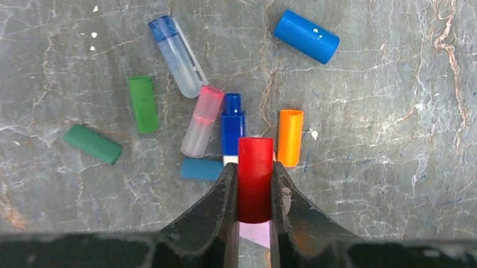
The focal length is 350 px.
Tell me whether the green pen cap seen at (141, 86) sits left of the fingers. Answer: Yep.
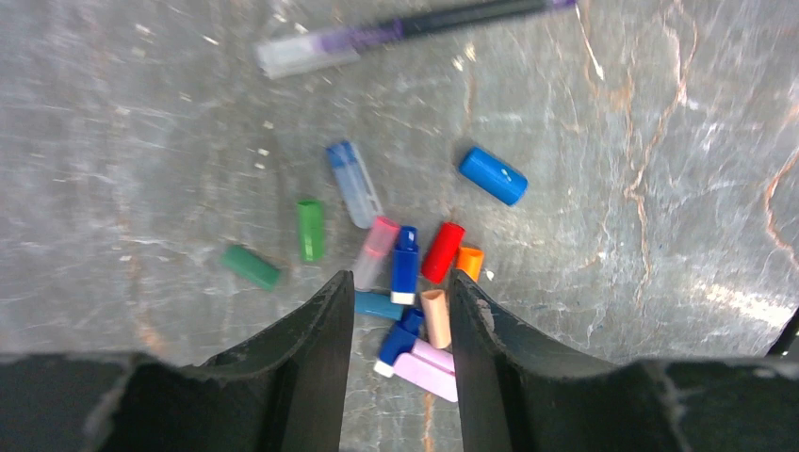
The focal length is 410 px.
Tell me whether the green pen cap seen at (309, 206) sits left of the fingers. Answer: Yep.
